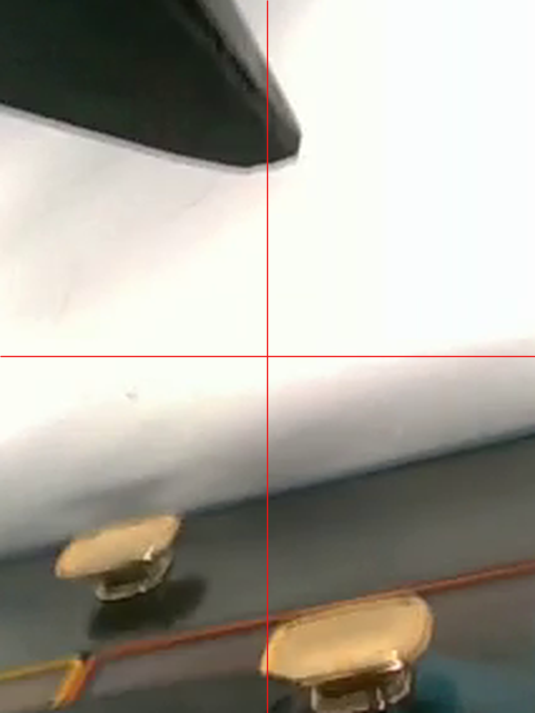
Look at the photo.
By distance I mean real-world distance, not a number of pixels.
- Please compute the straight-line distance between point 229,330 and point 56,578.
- Approx. 10.6 centimeters
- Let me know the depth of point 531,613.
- Approx. 22.2 centimeters
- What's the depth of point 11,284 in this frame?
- Approx. 33.2 centimeters
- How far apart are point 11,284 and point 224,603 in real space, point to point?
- Approx. 12.7 centimeters
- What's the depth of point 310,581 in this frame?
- Approx. 27.6 centimeters
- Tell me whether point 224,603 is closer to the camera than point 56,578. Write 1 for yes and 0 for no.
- 1
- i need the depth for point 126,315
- Approx. 32.8 centimeters
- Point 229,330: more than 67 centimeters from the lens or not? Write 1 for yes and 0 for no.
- 0
